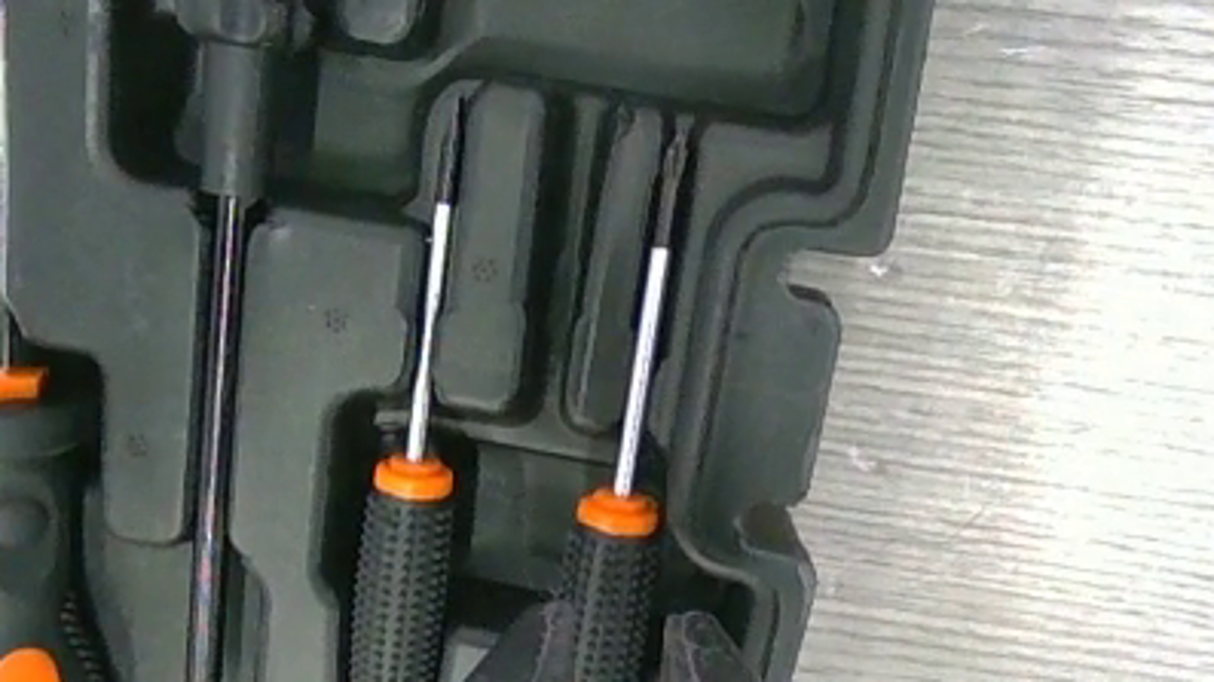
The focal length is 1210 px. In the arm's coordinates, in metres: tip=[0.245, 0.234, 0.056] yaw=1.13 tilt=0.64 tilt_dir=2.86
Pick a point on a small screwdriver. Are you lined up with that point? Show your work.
Small screwdriver: at (619, 576)
Going straight down, the gripper lands at: (630, 589)
Gap right in the picture ≈ -0.002 m
Gap up in the picture ≈ 0.002 m
Picture right, in the arm's axes = (cos(yaw), sin(yaw)) = (cos(1.13), sin(1.13)) = (0.427, 0.904)
Picture up, in the arm's axes = (-sin(yaw), cos(yaw)) = (-0.904, 0.427)
Move = gap right * picture right + gap up * picture up = -0.002 * (0.427, 0.904) + 0.002 * (-0.904, 0.427) = (-0.003, -0.001) m
New position = tip + move = (0.245, 0.234) + (-0.003, -0.001) = (0.242, 0.233) m
Length of the move = sqrt((-0.003)^2 + (-0.001)^2) = 0.003 m
Lined up (within 0.02 m)? 0.003 < 0.02, so yes
